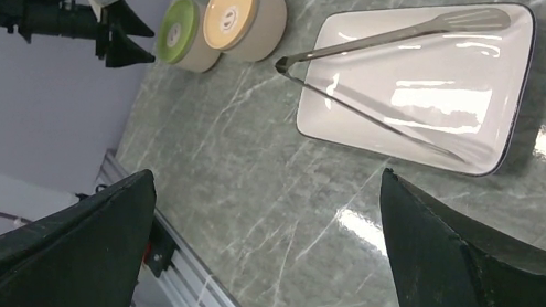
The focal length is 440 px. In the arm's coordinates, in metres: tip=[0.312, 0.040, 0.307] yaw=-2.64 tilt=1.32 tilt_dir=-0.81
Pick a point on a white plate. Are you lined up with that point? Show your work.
White plate: at (493, 74)
Going straight down, the gripper lands at: (542, 236)
Gap right in the image ~ -0.007 m
Gap up in the image ~ 0.136 m
Image right, in the arm's axes = (cos(yaw), sin(yaw)) = (cos(-2.64), sin(-2.64)) = (-0.877, -0.481)
Image up, in the arm's axes = (-sin(yaw), cos(yaw)) = (0.481, -0.877)
Move = gap right * image right + gap up * image up = -0.007 * (-0.877, -0.481) + 0.136 * (0.481, -0.877) = (0.072, -0.116) m
Target = tip + move = (0.312, 0.040) + (0.072, -0.116) = (0.384, -0.076) m
Length of the move = sqrt(0.072**2 + (-0.116)**2) = 0.137 m
Lined up (within 0.02 m)? 0.137 >= 0.02, so no
